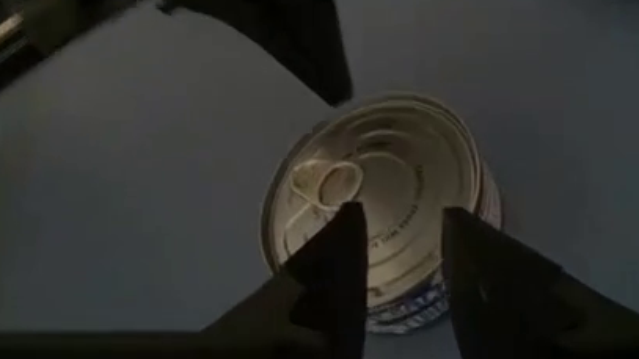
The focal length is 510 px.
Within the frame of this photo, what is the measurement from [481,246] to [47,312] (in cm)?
28.7

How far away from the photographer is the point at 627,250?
155 mm

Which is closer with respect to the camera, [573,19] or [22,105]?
[573,19]

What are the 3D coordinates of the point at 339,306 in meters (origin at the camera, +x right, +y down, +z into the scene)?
(0.003, 0.017, 0.069)

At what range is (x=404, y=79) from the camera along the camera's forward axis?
246mm

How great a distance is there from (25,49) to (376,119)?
1.560ft

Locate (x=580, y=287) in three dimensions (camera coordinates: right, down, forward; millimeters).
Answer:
(37, 15, 69)

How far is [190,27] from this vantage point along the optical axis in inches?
15.64

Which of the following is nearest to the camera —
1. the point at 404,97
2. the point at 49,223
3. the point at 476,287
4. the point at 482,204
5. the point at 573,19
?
the point at 476,287

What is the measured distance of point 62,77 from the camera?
0.475 meters

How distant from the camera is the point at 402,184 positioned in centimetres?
17.0

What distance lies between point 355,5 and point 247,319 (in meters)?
0.267

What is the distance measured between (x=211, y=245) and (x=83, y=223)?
4.57 inches

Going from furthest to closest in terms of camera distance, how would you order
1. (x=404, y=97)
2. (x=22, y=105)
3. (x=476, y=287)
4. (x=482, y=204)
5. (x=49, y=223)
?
1. (x=22, y=105)
2. (x=49, y=223)
3. (x=404, y=97)
4. (x=482, y=204)
5. (x=476, y=287)

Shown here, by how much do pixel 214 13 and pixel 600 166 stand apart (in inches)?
6.04

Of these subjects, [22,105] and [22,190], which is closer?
[22,190]

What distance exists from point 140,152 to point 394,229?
0.740ft

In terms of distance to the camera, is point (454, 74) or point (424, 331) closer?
point (424, 331)

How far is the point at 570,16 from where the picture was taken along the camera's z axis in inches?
8.29

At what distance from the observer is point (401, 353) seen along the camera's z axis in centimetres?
18.0

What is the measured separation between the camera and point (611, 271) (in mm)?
155

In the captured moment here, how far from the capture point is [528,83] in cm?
20.5

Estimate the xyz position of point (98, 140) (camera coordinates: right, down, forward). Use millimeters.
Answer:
(-157, -29, 378)
